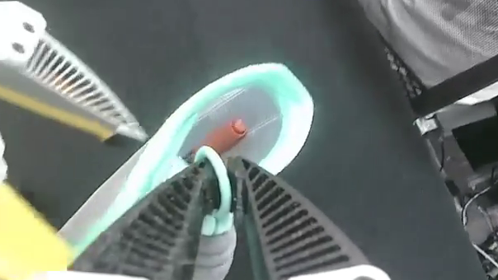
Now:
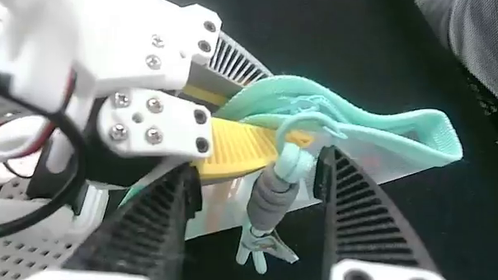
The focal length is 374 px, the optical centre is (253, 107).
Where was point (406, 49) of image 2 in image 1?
[339, 29]
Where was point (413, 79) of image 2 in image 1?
[341, 58]
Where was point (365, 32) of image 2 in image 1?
[303, 8]
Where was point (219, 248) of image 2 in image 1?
hidden
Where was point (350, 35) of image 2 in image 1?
[289, 8]
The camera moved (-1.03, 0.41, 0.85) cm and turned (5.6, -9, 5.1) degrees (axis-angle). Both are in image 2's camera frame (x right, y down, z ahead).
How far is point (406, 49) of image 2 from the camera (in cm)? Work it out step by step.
Same point in image 1: (339, 29)
Lens distortion: small
Without the rotation = (339, 29) rotated by (-5.6, 9, -5.1) degrees = (396, 53)
Parallax in x = 396 − 406 = -10 px
Pixels from centre = 396 − 253 = 143 px
Depth = (focal length × move right − pixels from centre × move ahead) ÷ parallax = (374 × (-1.03) − 143 × 0.85) ÷ (-10) = (-385.22 − 121.55) ÷ (-10) = -506.77 ÷ (-10) = 50.7 cm
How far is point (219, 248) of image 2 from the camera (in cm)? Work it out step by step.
Same point in image 1: hidden, so can't triangulate
Depth ≈ 32.5 cm
